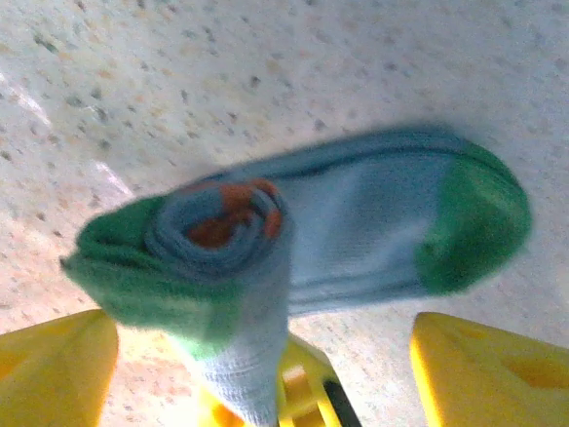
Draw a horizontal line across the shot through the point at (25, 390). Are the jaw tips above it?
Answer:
yes
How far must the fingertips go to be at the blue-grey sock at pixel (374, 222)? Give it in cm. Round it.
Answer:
~7 centimeters
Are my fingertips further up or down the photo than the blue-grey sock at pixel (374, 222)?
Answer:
down
